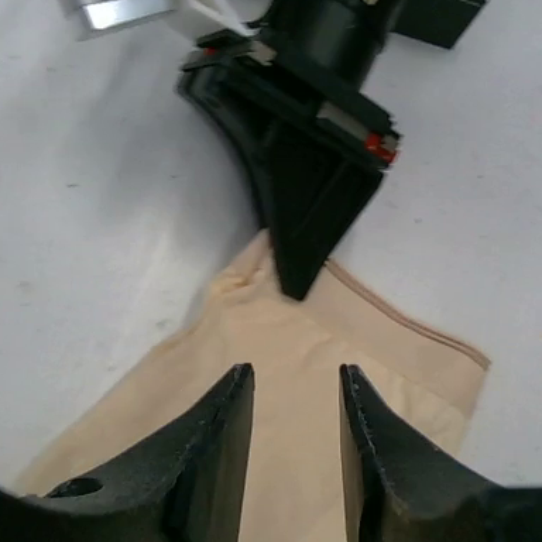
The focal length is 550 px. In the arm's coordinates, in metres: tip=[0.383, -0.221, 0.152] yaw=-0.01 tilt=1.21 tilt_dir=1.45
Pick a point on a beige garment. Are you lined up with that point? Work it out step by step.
Beige garment: at (426, 373)
Spot straight below the gripper: (228, 424)
Offset right in the picture ~ 0.112 m
Offset up in the picture ~ 0.032 m
Picture right, in the arm's axes = (cos(yaw), sin(yaw)) = (cos(-0.01), sin(-0.01)) = (1.000, -0.010)
Picture up, in the arm's axes = (-sin(yaw), cos(yaw)) = (0.010, 1.000)
Move = offset right * picture right + offset up * picture up = 0.112 * (1.000, -0.010) + 0.032 * (0.010, 1.000) = (0.112, 0.031) m
New position = tip + move = (0.383, -0.221) + (0.112, 0.031) = (0.495, -0.190) m
Length of the move = sqrt(0.112**2 + 0.031**2) = 0.116 m
Lined up (within 0.02 m)? 0.116 >= 0.02, so no
